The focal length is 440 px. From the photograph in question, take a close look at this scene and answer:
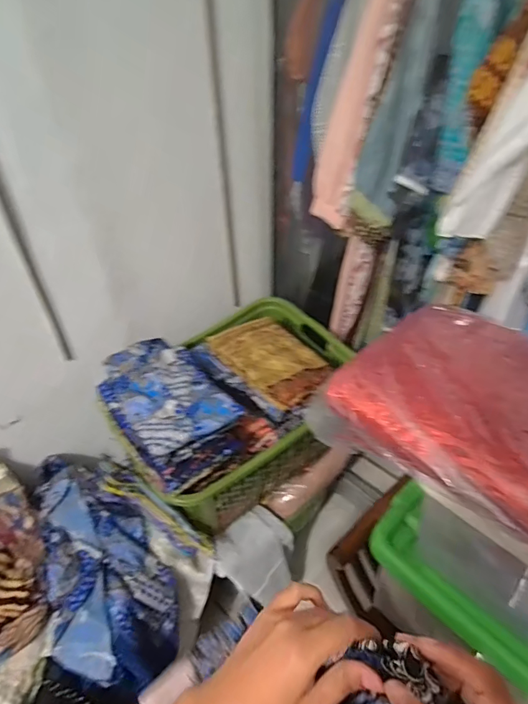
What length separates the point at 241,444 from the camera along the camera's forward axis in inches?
37.27

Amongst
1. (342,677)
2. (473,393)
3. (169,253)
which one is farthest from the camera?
(169,253)

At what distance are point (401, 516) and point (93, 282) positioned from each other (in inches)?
31.05

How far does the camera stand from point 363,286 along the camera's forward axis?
1.113 m

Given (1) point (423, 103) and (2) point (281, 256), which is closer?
(1) point (423, 103)

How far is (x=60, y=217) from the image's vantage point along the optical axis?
830mm

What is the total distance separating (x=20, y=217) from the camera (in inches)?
30.98

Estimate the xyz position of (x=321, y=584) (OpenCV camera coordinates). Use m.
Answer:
(0.187, 0.751, 1.387)

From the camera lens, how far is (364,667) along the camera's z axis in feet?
0.917

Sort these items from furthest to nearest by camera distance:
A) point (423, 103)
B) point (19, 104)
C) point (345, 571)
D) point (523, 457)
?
1. point (345, 571)
2. point (423, 103)
3. point (19, 104)
4. point (523, 457)

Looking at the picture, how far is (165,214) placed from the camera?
1004mm

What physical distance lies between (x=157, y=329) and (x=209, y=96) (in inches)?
21.42

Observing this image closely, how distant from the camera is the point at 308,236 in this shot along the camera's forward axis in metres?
1.127

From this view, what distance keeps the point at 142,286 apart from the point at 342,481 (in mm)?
972

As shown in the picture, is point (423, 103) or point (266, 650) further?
point (423, 103)

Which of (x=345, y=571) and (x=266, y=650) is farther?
(x=345, y=571)

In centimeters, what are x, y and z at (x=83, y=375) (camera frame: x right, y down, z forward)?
(-42.1, 5.5, 101.9)

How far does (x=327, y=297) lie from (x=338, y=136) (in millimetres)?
429

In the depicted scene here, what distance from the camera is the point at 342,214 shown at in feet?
3.345

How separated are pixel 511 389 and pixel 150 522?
0.804 metres

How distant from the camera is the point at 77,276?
36.11 inches

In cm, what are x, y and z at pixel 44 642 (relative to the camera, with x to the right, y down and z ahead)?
(-39.6, 52.4, 77.8)

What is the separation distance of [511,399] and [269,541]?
76.9cm
